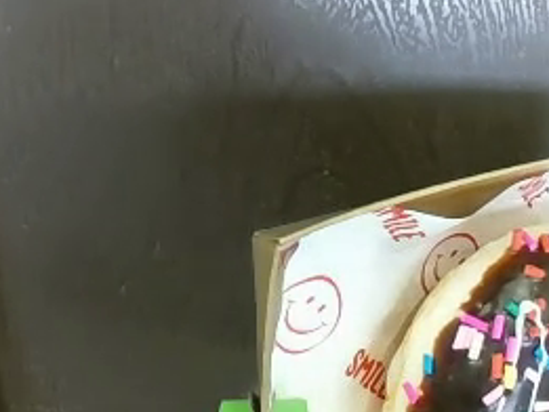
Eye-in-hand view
Estimate the distance that separates the spot at (x=446, y=354) and the spot at (x=318, y=104). [inches] Reply in plain English.
A string stretched from the spot at (x=446, y=354) to the spot at (x=318, y=104) would measure 4.0in.
depth of the spot at (x=343, y=87)
[inches] Reply in plain English.
In camera coordinates, the spot at (x=343, y=87) has a depth of 9.0in.
Are the camera and the spot at (x=537, y=333) less than 10in apart? Return a boolean.
True
the depth at the spot at (x=26, y=244)? [inches] Reply in plain English.
The distance between the camera and the spot at (x=26, y=244) comes out to 9.7in.
Hey, which is nearer the camera, the spot at (x=446, y=354) or the spot at (x=293, y=59)? Reply in plain English.
When the spot at (x=446, y=354) and the spot at (x=293, y=59) are compared by distance to the camera, the closer is the spot at (x=446, y=354).
Tell me the distance from the camera to the spot at (x=428, y=326). [inches] Reply in plain English.
Relative to the camera, the spot at (x=428, y=326) sits at a depth of 6.0in.
